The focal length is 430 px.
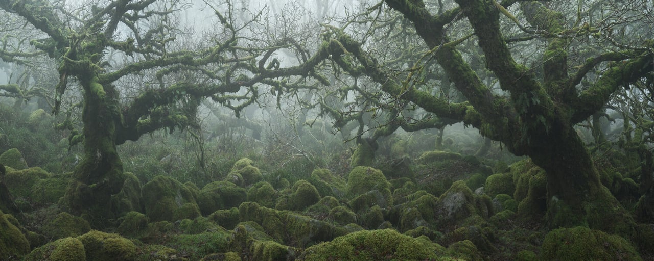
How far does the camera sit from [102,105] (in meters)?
9.89

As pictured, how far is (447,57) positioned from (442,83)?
6.61 meters

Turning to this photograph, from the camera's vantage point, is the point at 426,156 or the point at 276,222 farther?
the point at 426,156

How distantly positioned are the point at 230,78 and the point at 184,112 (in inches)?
63.5

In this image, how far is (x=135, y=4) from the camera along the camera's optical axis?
11.7 metres

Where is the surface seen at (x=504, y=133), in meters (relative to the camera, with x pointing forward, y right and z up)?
(8.09, 3.31, -0.05)

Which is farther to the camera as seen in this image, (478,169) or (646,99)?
(478,169)

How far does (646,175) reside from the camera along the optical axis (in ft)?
24.7

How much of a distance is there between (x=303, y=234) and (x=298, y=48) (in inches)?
283

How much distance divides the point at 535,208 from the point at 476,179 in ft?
9.23

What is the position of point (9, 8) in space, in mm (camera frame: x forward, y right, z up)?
(11102, -8118, 3120)

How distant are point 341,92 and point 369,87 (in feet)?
14.7

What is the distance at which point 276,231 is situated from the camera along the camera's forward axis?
301 inches

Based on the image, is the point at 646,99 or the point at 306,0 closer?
the point at 646,99

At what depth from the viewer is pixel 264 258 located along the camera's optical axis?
5.66 meters

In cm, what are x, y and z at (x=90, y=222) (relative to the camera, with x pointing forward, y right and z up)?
(870, -475, -184)

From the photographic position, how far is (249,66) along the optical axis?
12.8m

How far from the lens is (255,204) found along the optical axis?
8398 mm

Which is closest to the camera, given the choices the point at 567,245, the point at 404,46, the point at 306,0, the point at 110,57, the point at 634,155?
the point at 567,245

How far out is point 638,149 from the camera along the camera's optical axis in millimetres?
9117

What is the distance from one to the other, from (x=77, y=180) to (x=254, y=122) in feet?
59.5

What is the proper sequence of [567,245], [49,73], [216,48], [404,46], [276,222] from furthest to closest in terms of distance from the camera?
1. [49,73]
2. [404,46]
3. [216,48]
4. [276,222]
5. [567,245]

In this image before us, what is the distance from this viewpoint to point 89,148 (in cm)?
970
